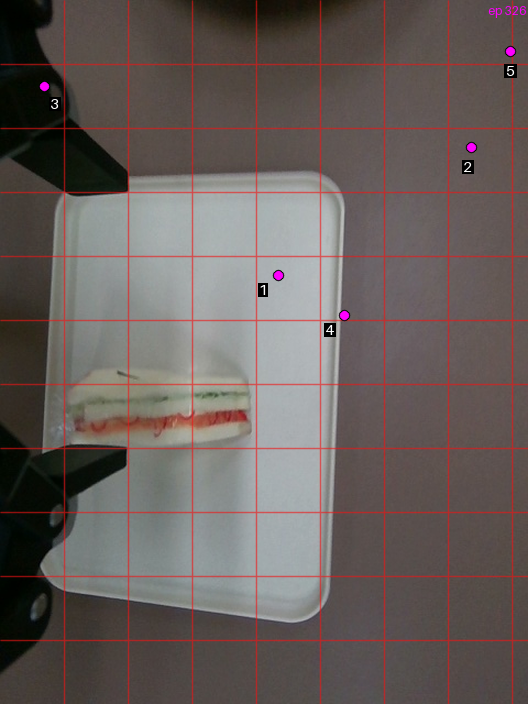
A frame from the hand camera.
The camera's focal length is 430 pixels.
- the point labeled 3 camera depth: 10 cm
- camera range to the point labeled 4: 36 cm
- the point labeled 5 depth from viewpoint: 35 cm
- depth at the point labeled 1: 37 cm
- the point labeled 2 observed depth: 35 cm
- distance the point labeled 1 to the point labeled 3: 28 cm
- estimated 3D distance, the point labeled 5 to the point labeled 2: 8 cm
